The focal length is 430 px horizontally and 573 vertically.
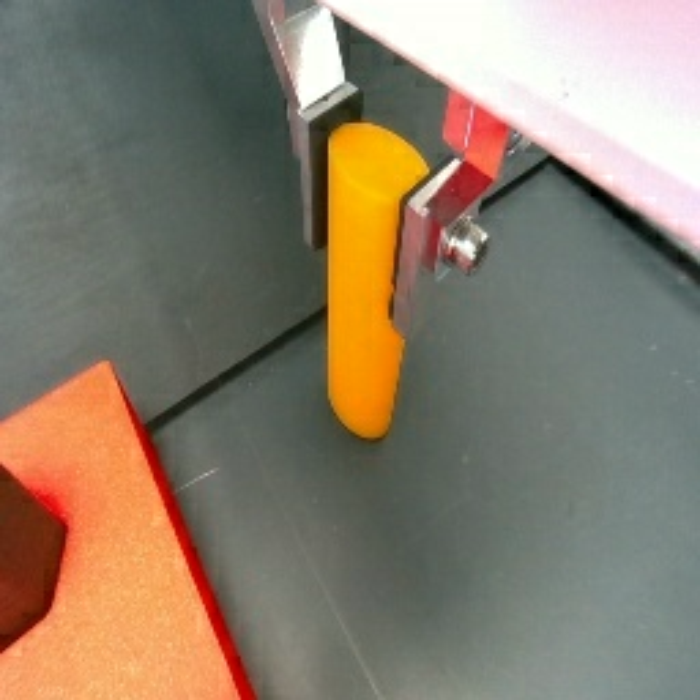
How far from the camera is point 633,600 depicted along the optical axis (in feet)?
0.549

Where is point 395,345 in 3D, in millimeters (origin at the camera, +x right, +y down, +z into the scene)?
(21, -2, 166)

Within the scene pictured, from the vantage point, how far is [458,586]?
0.554 ft

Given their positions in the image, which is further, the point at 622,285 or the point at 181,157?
the point at 622,285

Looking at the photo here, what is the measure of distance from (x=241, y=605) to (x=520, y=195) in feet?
0.821

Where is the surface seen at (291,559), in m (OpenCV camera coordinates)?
(-0.020, 0.063, 0.173)

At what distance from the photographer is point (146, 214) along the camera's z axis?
7.25 inches

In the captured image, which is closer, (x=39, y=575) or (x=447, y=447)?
(x=39, y=575)

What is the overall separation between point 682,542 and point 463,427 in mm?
95

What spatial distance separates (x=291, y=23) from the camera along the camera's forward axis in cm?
12.3

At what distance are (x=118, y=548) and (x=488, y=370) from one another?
172mm

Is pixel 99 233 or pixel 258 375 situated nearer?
pixel 99 233

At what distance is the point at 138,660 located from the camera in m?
0.111

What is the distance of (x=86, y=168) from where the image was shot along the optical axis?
173 mm

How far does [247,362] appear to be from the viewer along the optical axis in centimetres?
21.2

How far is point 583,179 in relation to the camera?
0.294m

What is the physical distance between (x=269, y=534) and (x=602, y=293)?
208 mm

